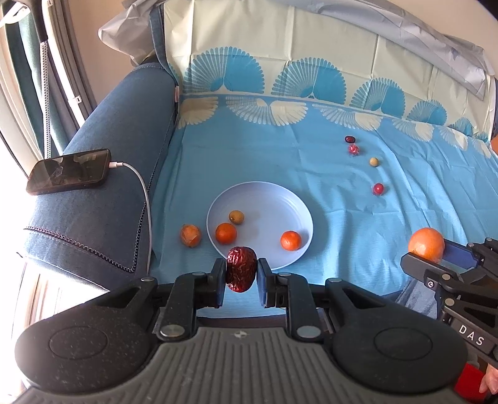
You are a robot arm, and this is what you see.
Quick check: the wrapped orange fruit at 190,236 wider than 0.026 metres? yes
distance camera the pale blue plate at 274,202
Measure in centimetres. about 47.1 centimetres
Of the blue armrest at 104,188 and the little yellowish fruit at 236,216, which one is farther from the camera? the little yellowish fruit
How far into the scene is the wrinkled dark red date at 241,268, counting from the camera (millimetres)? about 138 millimetres
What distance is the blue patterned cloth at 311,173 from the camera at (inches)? about 21.2 inches
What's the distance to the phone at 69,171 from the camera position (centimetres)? about 29.1 centimetres
